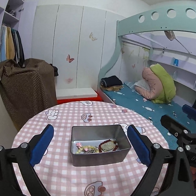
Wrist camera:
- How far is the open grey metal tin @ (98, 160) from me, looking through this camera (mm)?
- Relative to the camera, the open grey metal tin @ (98, 160) sits at a depth of 198 mm.
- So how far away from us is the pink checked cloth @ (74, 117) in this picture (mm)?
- The pink checked cloth @ (74, 117) is at a depth of 403 mm.
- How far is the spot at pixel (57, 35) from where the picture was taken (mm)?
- Along the camera's viewing axis, the spot at pixel (57, 35) is 1145 mm out.
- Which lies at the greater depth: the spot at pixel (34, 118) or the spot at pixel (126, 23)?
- Given the spot at pixel (34, 118) and the spot at pixel (126, 23), the farther one from the lens is the spot at pixel (126, 23).
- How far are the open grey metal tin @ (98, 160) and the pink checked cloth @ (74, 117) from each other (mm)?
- A string stretched from the open grey metal tin @ (98, 160) to the pink checked cloth @ (74, 117) would measure 238 mm.
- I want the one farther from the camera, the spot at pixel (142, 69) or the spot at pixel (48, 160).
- Checking the spot at pixel (142, 69) against the spot at pixel (48, 160), the farther from the camera turns out to be the spot at pixel (142, 69).
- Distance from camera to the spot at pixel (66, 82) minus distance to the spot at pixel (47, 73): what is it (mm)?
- The distance from the camera to the spot at pixel (66, 82) exceeds that to the spot at pixel (47, 73) by 678 mm.
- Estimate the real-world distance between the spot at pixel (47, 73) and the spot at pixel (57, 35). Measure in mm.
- The segment joining the spot at pixel (47, 73) and the spot at pixel (57, 35) has a length of 762 mm.
